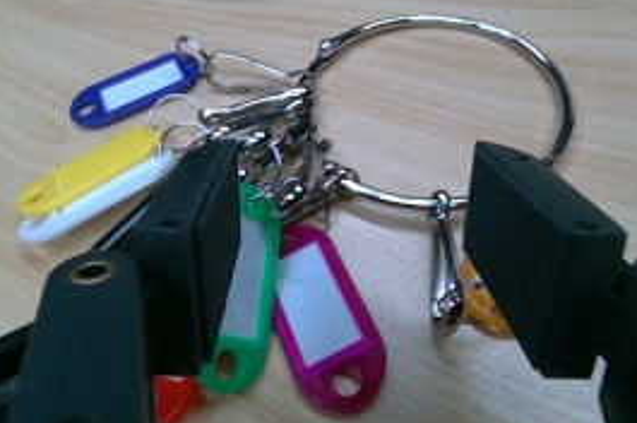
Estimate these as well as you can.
Q: What's the 3D distance the magenta tag at [332, 342] to the yellow tag at [131, 147]?
A: 3.4 in
Q: Camera distance of the magenta tag at [332, 342]?
A: About 4.8 in from the camera.
Q: What gripper opening do I need for the magenta tag at [332, 342]?
A: Something like 0.8 in.
Q: How long is the magenta tag at [332, 342] in actual size?
A: That's around 1.7 in.
